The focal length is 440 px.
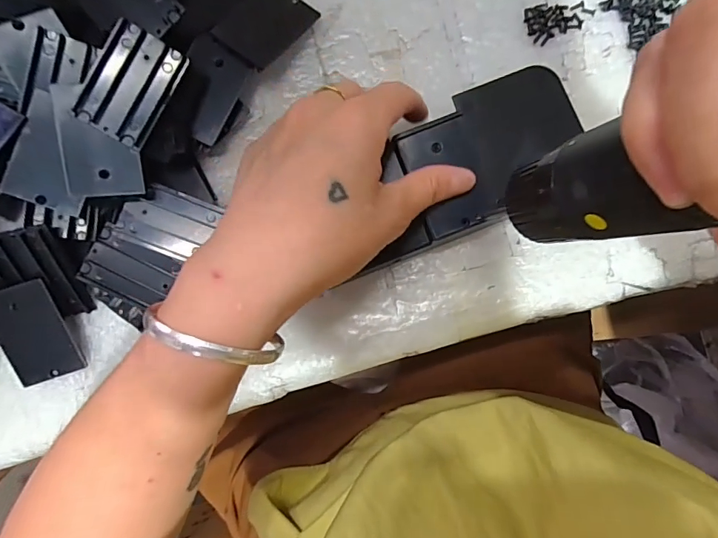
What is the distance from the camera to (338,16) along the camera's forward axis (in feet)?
0.866

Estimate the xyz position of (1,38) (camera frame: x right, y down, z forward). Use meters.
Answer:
(-0.174, -0.113, 0.222)

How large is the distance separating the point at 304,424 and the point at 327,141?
0.362 metres

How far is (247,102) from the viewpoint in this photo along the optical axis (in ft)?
0.860

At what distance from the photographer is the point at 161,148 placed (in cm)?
23.6

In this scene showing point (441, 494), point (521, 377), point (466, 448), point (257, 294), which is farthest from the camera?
point (521, 377)

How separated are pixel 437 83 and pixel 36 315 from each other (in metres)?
0.265

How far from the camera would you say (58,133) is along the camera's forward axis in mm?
224

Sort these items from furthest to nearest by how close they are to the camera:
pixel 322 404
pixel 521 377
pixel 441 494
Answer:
1. pixel 322 404
2. pixel 521 377
3. pixel 441 494

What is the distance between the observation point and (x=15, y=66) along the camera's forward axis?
225 millimetres

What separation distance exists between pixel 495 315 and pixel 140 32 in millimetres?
243

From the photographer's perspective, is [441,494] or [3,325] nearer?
[441,494]

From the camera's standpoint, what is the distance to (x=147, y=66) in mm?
228

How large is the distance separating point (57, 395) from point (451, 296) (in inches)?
9.27

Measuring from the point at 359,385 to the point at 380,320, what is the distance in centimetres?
30.0

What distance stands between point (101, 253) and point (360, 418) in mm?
305

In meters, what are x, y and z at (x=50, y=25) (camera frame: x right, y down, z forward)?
(-0.155, -0.123, 0.229)

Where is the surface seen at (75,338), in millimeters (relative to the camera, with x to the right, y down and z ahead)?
(-160, 40, 255)

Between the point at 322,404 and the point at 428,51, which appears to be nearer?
the point at 428,51

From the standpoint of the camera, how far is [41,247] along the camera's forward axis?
0.237 metres

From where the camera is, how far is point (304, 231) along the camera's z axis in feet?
0.541

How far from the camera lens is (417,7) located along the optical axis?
26.4cm
